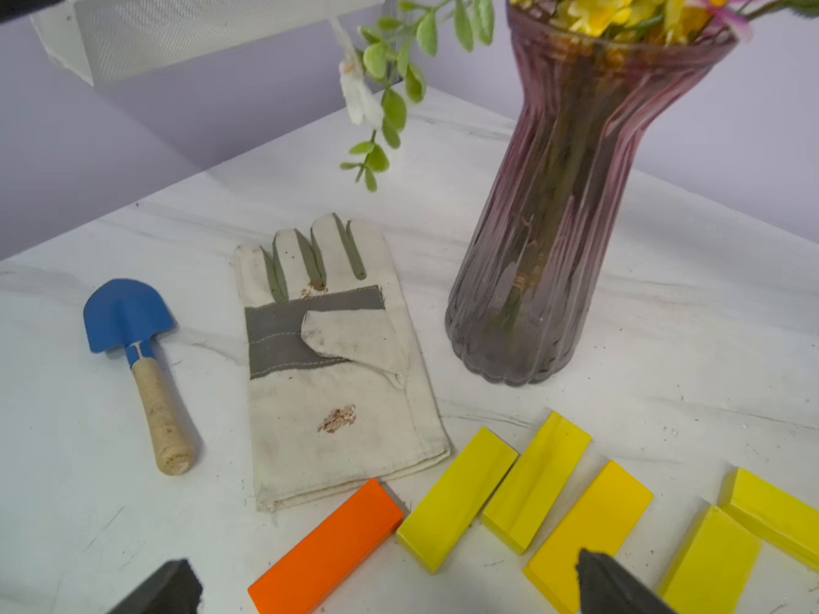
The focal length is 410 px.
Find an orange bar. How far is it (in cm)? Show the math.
Position in the image: (325, 558)
Edge pixels: (306, 536), (346, 578)
Size in pixels = √((346 - 306)² + (578 - 536)²) = 58 px
Real size ≈ 3.1 cm
Depth = focal length × real size / size in pixels = 410 × 3.1 / 58 = 21.9 cm
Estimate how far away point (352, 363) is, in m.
0.33
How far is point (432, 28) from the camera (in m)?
0.16
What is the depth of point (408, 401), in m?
0.31
